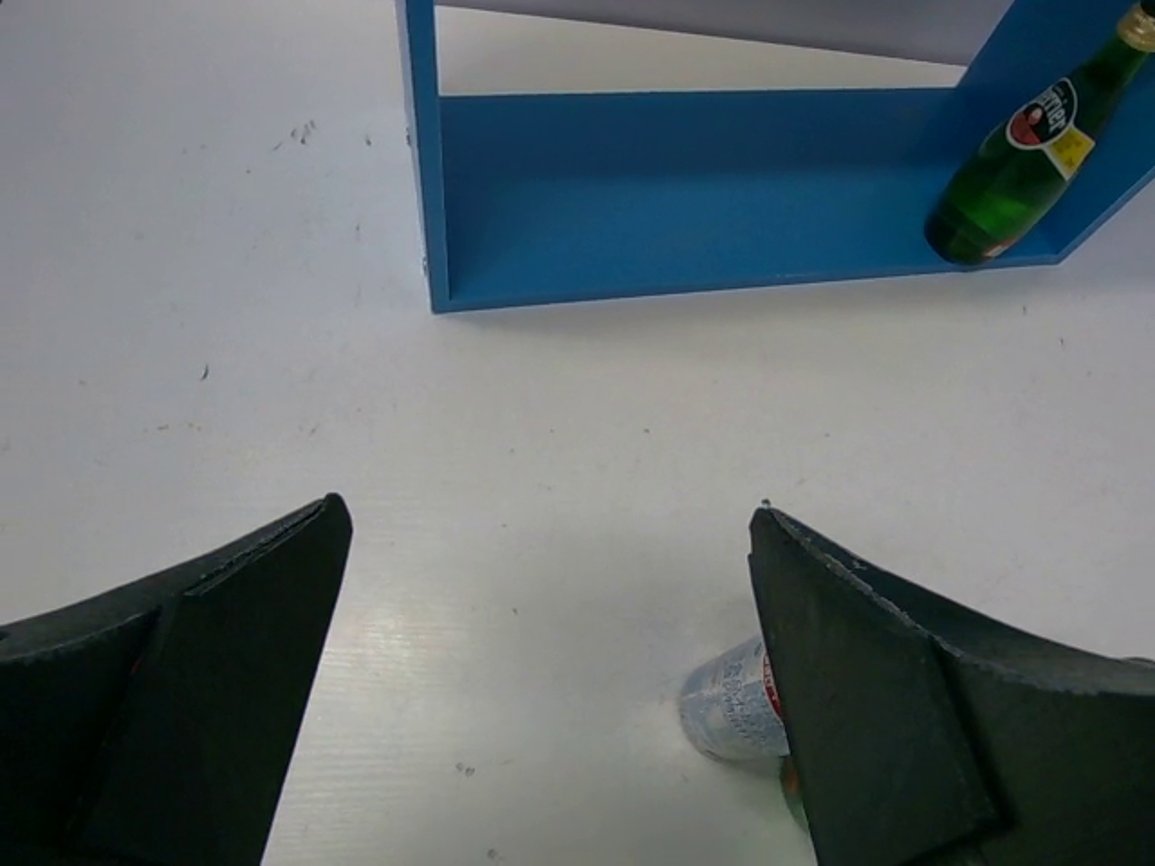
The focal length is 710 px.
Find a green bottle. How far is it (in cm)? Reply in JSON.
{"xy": [1029, 161], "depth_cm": 46.1}
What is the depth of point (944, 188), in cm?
58.4
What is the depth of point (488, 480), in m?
0.428
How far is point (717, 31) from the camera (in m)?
0.651
